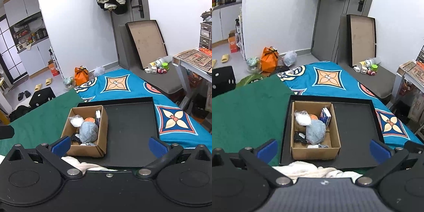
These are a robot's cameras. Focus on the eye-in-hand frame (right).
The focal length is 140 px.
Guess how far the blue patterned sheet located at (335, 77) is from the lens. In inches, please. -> About 33.2 inches
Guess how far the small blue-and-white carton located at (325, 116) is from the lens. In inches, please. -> About 20.9 inches
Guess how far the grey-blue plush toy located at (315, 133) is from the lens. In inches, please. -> About 18.7 inches
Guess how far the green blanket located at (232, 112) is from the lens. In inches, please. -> About 21.8 inches
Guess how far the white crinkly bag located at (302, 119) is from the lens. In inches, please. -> About 19.2 inches
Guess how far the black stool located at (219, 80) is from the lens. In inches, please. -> About 39.0 inches
